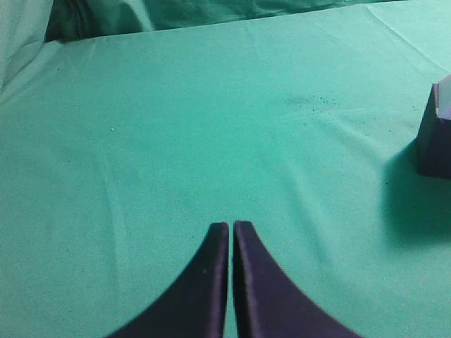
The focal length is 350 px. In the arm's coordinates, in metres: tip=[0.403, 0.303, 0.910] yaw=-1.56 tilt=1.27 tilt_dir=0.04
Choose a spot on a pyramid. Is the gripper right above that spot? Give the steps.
Pyramid: pixel (444, 98)
Where the gripper would land: below the image
Offset right in the image ≈ 0.178 m
Offset up in the image ≈ 0.193 m
Image right, in the arm's axes = (cos(yaw), sin(yaw)) = (cos(-1.56), sin(-1.56)) = (0.011, -1.000)
Image up, in the arm's axes = (-sin(yaw), cos(yaw)) = (1.000, 0.011)
Move = offset right * image right + offset up * image up = 0.178 * (0.011, -1.000) + 0.193 * (1.000, 0.011) = (0.195, -0.176) m
Target = tip + move = (0.403, 0.303) + (0.195, -0.176) = (0.598, 0.127) m
Length of the move = sqrt(0.195^2 + (-0.176)^2) = 0.263 m
Lined up (within 0.02 m)? 0.263 >= 0.02, so no
